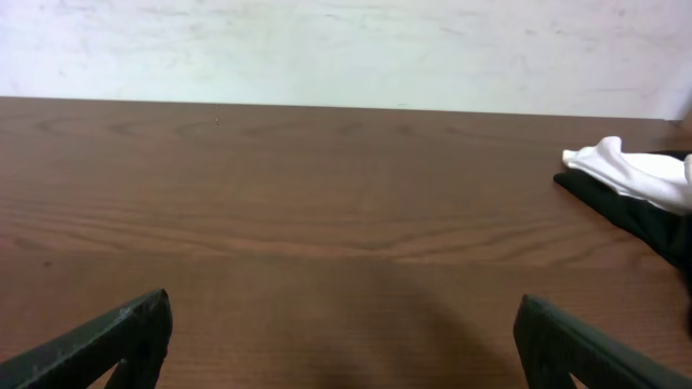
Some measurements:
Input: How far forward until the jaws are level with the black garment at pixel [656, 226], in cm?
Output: 22.8
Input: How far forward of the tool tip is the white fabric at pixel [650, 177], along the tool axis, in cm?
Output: 26.8
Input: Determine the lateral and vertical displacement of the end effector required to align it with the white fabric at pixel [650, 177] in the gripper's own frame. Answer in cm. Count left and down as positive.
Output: [-32.0, 6.5]
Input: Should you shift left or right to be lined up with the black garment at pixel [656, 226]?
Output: right
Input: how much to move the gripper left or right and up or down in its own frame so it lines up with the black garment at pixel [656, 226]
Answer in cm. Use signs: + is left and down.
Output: [-30.8, 10.1]
